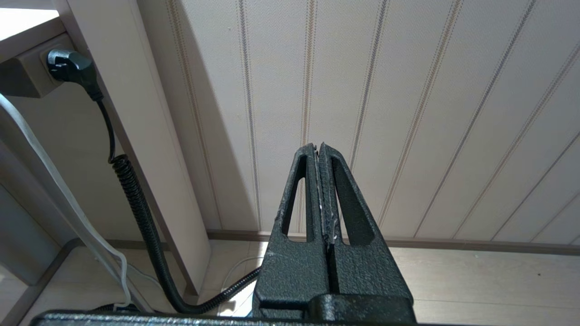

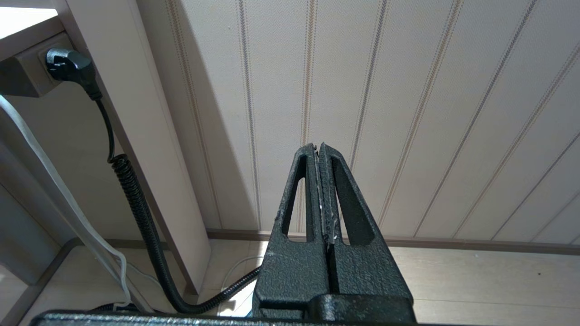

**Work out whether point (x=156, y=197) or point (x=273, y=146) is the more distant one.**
point (x=273, y=146)

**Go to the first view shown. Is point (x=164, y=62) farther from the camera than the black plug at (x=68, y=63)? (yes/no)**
yes

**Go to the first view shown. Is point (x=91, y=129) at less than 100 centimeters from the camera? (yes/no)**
yes

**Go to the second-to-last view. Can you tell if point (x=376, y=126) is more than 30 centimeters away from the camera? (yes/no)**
yes

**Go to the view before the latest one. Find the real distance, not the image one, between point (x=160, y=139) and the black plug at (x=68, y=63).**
23 centimeters

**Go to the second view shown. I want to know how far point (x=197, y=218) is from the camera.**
78 centimeters

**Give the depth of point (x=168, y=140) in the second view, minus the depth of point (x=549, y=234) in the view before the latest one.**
-19 centimeters

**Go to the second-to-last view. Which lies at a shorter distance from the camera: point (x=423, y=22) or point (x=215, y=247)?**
point (x=423, y=22)

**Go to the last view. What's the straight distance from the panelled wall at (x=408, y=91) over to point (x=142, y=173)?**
49 centimeters

